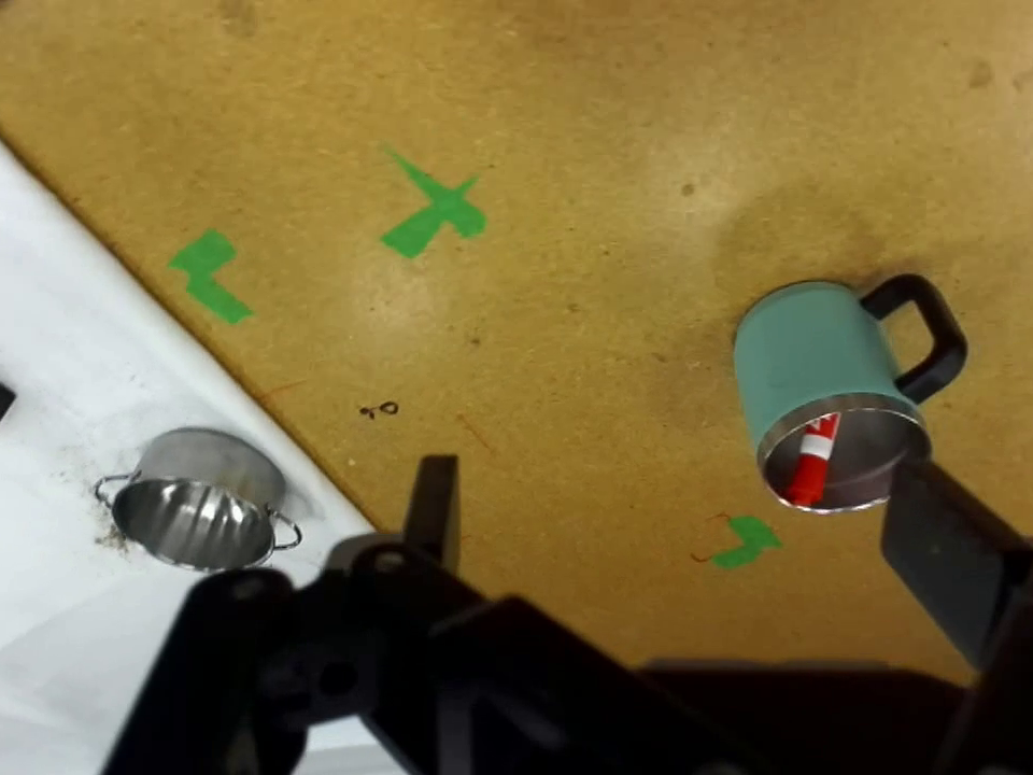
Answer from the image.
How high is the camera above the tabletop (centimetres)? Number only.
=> 40.9
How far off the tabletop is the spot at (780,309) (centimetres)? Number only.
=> 2.3
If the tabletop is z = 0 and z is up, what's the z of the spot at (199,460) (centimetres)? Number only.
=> 3.3
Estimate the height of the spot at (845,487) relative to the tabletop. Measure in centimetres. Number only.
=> 10.1
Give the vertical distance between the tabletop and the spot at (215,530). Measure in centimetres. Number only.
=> 3.3
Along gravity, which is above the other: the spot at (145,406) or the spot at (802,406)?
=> spot at (802,406)
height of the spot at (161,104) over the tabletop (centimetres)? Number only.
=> 0.0
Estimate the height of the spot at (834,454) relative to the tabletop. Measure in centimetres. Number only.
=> 8.4
